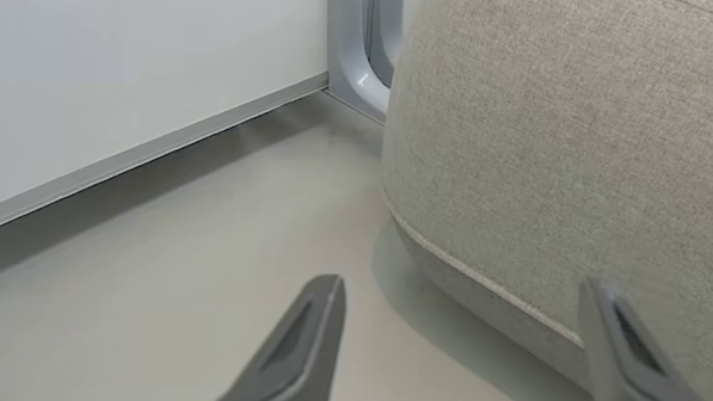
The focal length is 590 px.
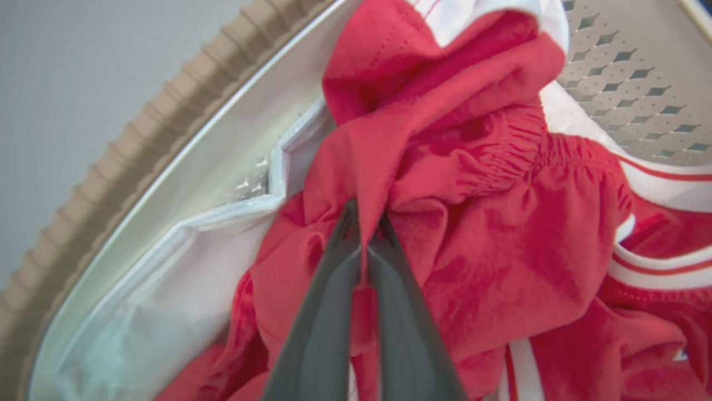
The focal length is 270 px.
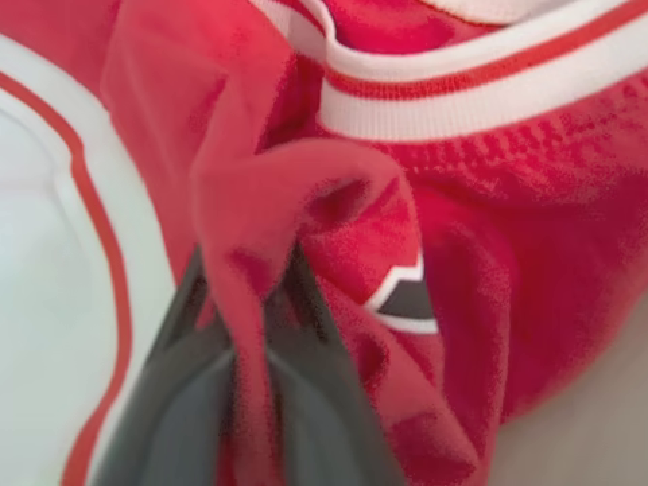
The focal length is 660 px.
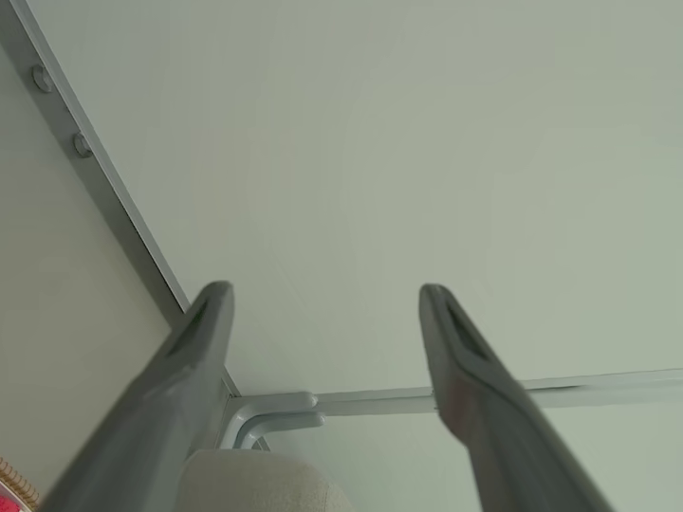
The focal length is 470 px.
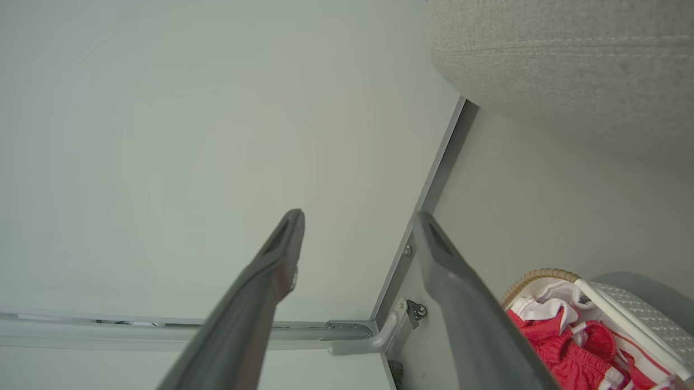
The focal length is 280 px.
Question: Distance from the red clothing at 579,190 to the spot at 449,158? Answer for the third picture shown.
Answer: 2.3 cm

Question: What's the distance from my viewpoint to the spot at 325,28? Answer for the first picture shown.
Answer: 67.4 cm

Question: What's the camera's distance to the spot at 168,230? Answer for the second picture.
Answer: 9.4 cm

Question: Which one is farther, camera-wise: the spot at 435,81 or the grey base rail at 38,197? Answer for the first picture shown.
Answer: the grey base rail at 38,197

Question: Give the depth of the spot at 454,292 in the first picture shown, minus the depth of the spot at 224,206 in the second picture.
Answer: 34.7 cm

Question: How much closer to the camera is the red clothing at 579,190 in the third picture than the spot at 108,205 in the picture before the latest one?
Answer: 61.9 cm

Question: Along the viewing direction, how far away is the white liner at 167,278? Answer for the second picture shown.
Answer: 9.9 cm

